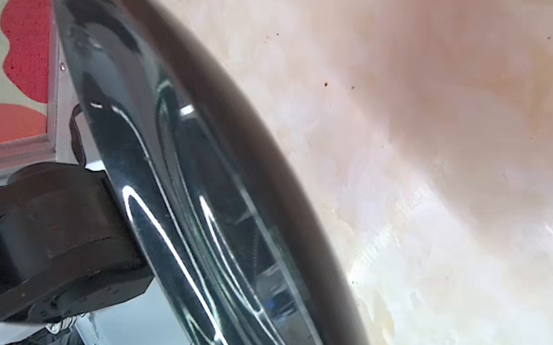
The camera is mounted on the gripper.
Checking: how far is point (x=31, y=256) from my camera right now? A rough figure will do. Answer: I'd estimate 0.29 metres.
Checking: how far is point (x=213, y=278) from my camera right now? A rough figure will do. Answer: I'd estimate 0.16 metres.
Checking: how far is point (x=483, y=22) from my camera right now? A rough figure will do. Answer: I'd estimate 0.18 metres.
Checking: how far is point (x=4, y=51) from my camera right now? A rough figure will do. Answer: I'd estimate 0.59 metres.
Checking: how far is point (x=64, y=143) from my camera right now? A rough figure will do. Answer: I'd estimate 0.65 metres.
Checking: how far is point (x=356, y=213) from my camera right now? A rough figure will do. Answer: I'd estimate 0.27 metres.
